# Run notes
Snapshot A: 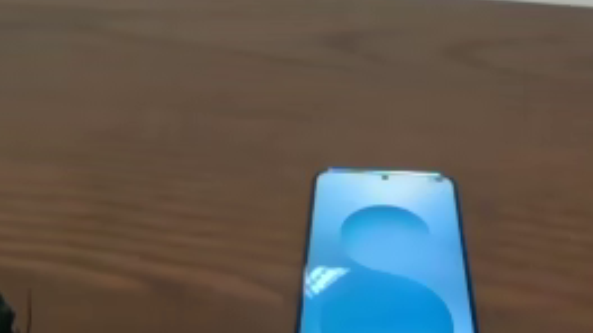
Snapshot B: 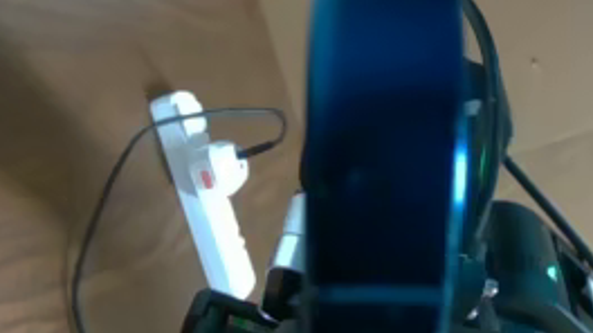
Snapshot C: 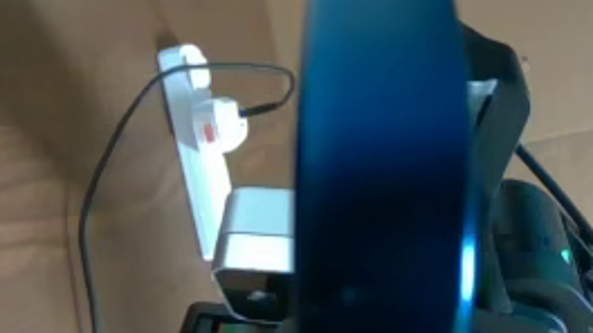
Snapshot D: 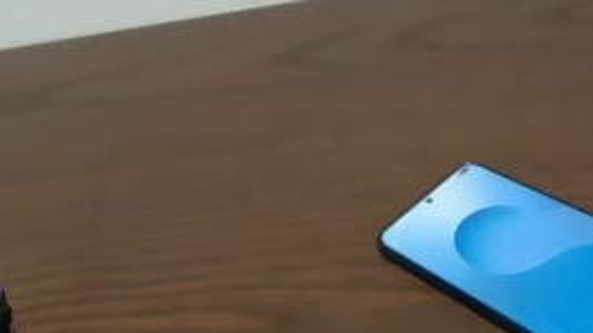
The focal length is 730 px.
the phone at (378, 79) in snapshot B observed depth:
52 millimetres.
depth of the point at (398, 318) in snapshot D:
320 millimetres.
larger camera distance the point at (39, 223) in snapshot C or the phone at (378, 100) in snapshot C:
The point at (39, 223) in snapshot C.
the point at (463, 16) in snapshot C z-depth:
978 millimetres.
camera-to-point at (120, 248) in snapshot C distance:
572 millimetres.
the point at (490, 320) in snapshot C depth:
276 millimetres.
